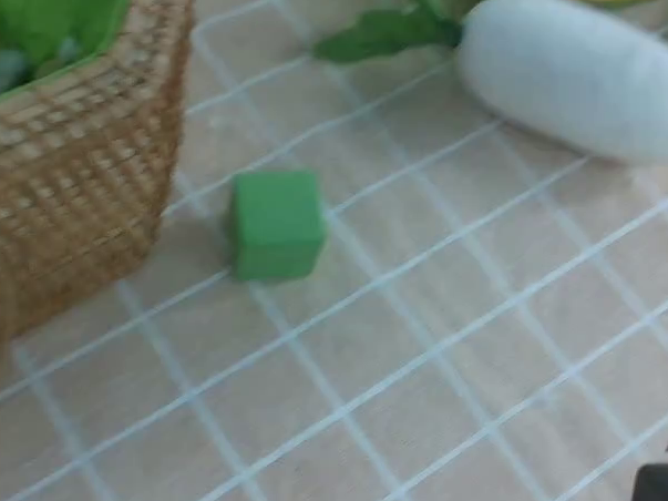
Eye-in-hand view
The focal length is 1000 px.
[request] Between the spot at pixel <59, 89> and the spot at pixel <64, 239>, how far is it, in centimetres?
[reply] I'd say 6.5 cm.
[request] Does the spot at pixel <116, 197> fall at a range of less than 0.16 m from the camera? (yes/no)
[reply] no
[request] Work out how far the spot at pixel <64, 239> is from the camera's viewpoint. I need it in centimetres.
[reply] 36.1 cm or so.
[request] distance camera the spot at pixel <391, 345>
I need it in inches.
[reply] About 17.3 in.
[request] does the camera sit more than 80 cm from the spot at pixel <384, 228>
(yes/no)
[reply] no
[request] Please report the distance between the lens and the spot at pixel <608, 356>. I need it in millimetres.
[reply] About 459 mm.
